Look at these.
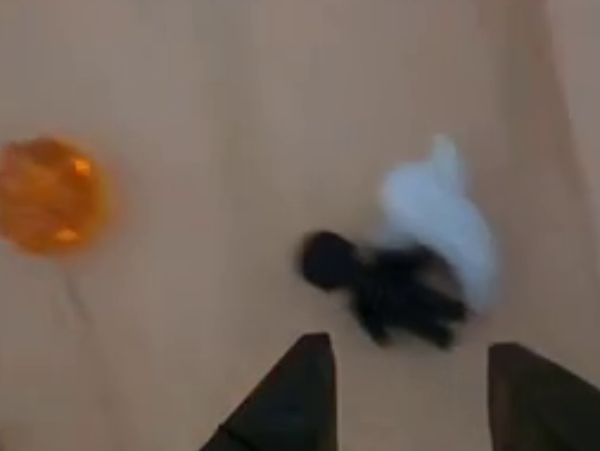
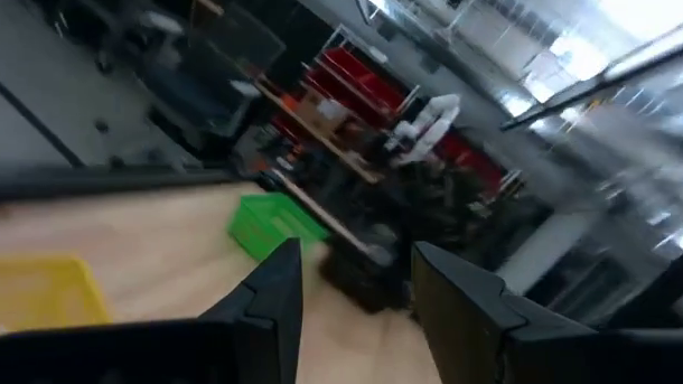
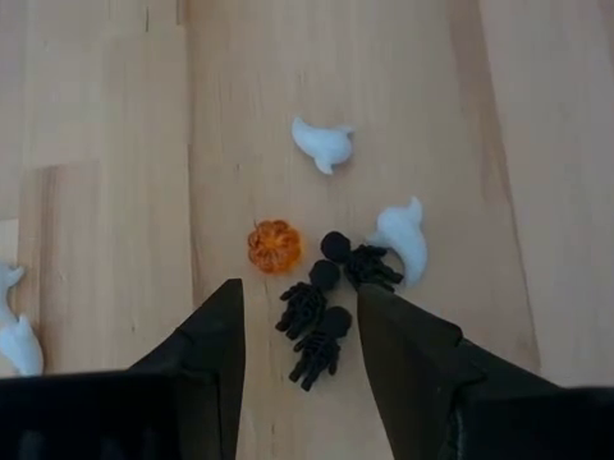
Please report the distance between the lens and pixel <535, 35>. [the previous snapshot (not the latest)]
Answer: 140.4 in.
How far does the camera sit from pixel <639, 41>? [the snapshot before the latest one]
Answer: 118.2 in.
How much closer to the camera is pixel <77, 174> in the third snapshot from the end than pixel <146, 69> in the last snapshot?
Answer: 1.8 in.
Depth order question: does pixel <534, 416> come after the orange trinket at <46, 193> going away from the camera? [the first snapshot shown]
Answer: No.
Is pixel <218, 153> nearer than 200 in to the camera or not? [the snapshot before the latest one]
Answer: Yes.
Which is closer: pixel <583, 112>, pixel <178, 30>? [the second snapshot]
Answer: Pixel <178, 30>.
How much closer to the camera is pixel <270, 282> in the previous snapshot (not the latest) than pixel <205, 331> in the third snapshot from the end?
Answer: 3.4 in.
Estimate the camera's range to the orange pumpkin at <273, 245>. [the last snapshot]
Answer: 6.8 in.
